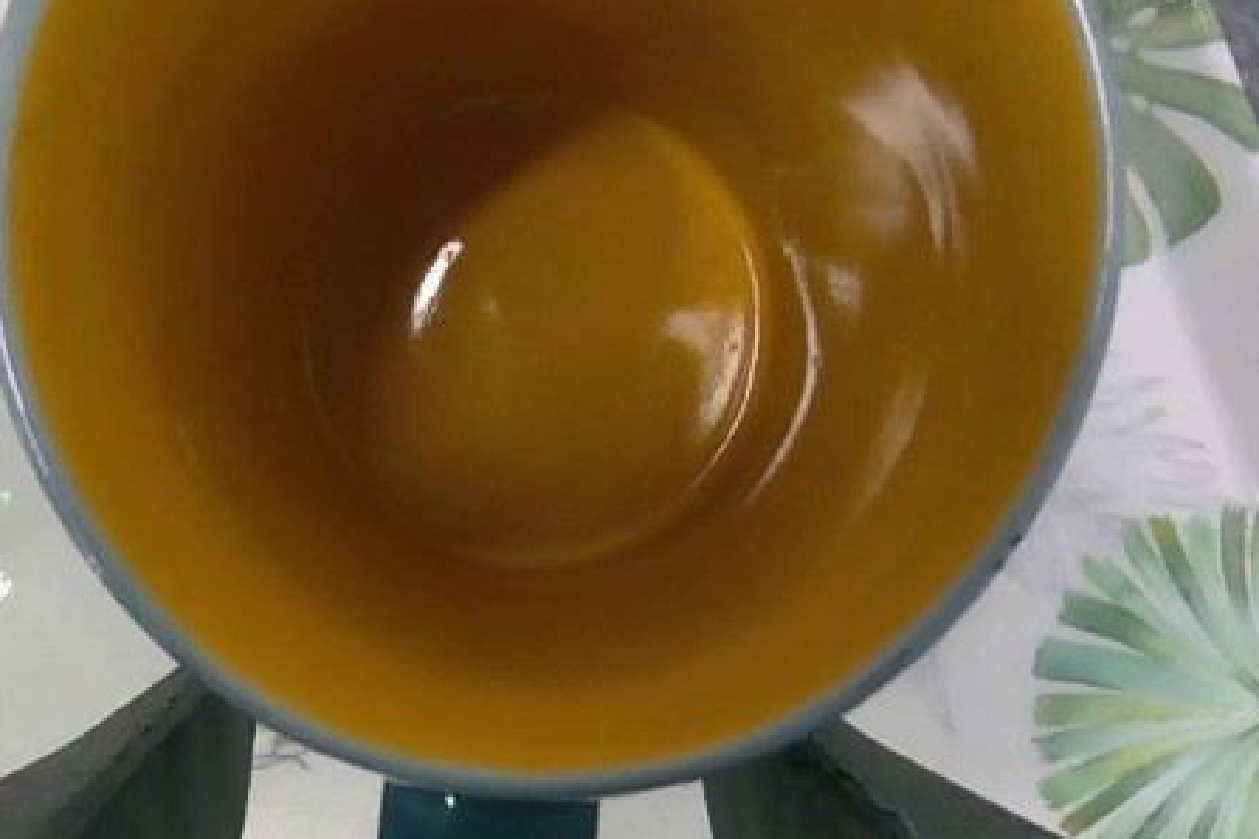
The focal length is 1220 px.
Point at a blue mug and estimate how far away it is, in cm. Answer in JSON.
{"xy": [553, 175], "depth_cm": 17.3}
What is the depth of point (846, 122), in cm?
12.3
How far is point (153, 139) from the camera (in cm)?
10.6
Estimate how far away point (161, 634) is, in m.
0.089
